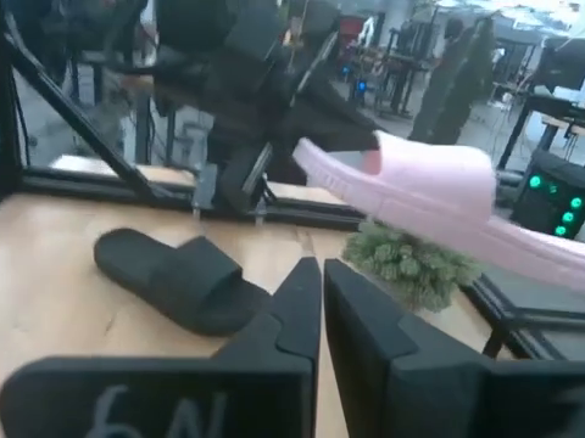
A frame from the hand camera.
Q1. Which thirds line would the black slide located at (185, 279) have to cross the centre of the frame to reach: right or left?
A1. right

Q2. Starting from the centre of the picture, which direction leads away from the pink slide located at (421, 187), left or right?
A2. left

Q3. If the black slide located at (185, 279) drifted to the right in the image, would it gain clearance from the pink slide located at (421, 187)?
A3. no

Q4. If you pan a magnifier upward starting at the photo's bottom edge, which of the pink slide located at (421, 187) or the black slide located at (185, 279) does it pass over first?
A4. the black slide

